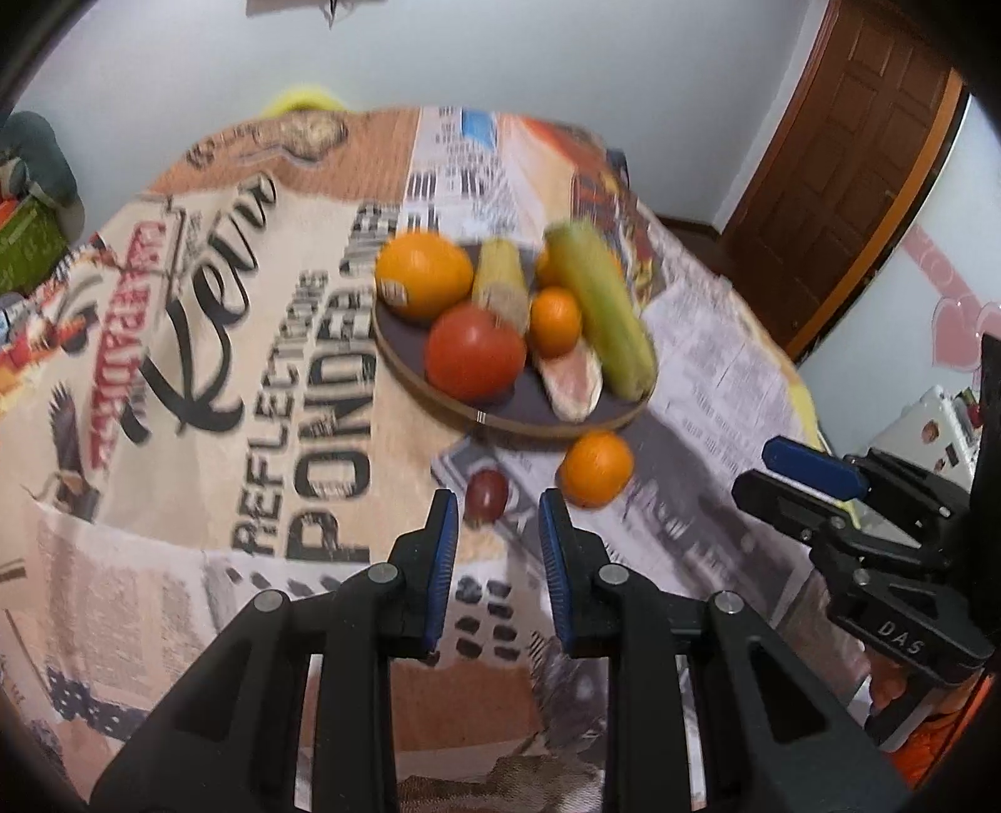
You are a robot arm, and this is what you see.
> From the gripper camera's point of view, where exactly is the cut pink fruit slice? Please answer with x, y, z in centimetres using the axes x forward, y right, z up.
(21.5, 4.1, 1.2)
